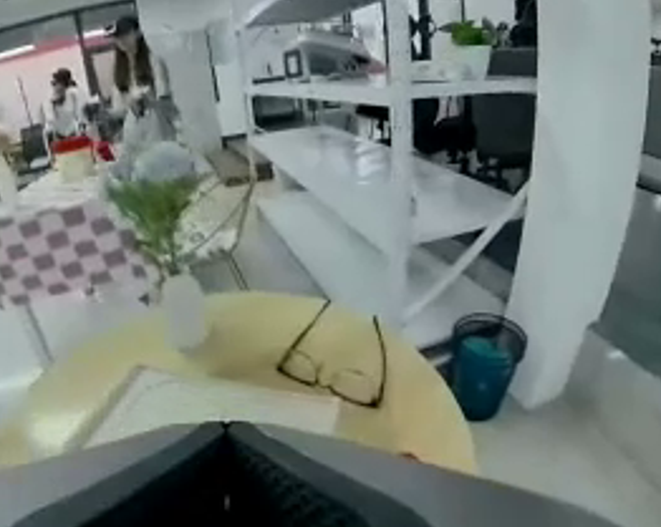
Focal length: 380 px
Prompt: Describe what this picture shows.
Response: A pair of glasses and a plant in a white vase are on a yellow round table, with white shelves, a bin, a checkered tablecloth and people in the room beyond.

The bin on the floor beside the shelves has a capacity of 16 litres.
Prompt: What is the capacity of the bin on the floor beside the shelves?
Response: 16 litres

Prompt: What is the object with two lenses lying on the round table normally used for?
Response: Helping someone see clearly

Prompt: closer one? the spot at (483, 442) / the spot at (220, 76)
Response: the spot at (483, 442)

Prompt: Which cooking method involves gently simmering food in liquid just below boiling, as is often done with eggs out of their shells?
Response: Poaching

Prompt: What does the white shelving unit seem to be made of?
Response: It seems to be made of painted metal.

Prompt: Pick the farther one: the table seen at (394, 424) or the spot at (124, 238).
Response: the spot at (124, 238)

